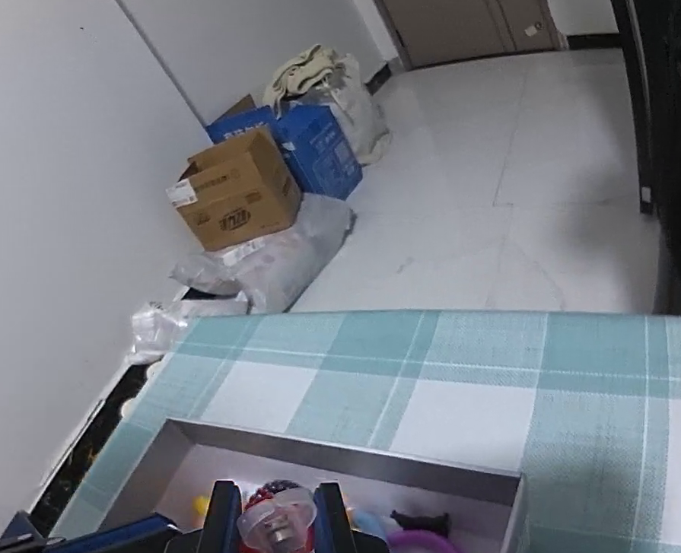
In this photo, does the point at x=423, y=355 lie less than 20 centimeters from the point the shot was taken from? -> no
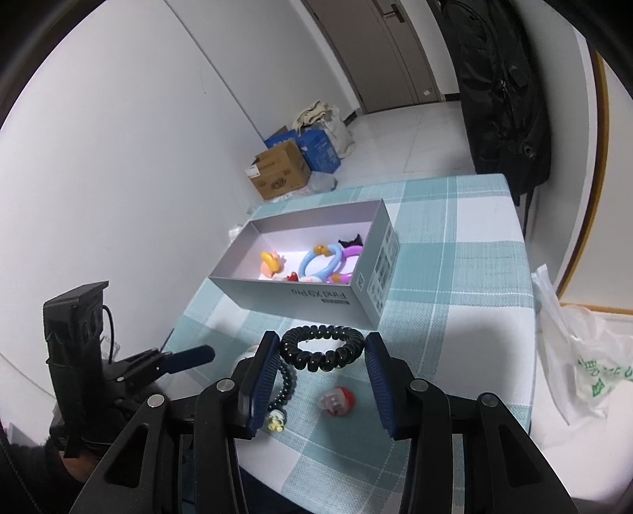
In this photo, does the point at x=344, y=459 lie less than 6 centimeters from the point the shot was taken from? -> no
